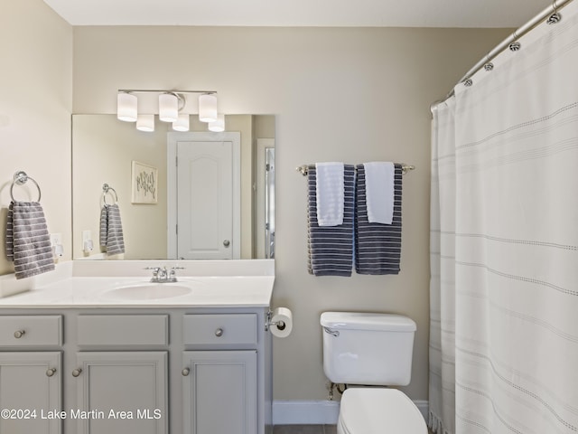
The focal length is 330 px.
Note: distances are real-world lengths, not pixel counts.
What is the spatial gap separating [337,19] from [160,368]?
2019mm

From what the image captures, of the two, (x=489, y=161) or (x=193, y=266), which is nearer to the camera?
(x=489, y=161)

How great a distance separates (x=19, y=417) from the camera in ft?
4.47

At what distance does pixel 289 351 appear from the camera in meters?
1.98

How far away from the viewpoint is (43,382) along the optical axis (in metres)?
1.37

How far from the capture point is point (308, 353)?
198 cm

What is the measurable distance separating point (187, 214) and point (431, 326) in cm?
159

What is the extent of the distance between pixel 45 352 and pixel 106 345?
0.25m

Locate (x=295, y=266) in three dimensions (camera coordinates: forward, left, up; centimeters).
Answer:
(198, -4, -30)

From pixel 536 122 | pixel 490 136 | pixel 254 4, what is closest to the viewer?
pixel 536 122

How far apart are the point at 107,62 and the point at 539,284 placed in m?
2.38

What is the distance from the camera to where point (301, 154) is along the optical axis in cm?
196

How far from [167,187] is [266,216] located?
0.62 meters

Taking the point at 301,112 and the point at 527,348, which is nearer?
the point at 527,348

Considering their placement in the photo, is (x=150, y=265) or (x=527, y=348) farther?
(x=150, y=265)

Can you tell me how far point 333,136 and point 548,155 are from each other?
1130 mm

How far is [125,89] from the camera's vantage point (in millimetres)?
1953

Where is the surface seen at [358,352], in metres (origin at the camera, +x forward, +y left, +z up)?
(1.75, -0.37, -0.73)

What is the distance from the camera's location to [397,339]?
174 cm

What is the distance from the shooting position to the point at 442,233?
1737mm

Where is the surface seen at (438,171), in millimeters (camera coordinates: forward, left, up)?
(1815, -834, 254)

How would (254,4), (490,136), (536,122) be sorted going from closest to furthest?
(536,122) → (490,136) → (254,4)

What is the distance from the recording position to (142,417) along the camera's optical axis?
1374 mm
